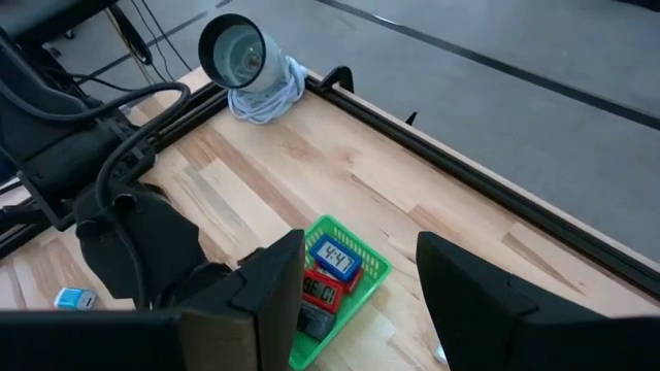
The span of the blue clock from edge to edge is 37 mm.
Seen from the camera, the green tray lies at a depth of 403 mm.
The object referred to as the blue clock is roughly 65 mm long.
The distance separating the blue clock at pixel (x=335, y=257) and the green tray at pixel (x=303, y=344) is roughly 111 mm.
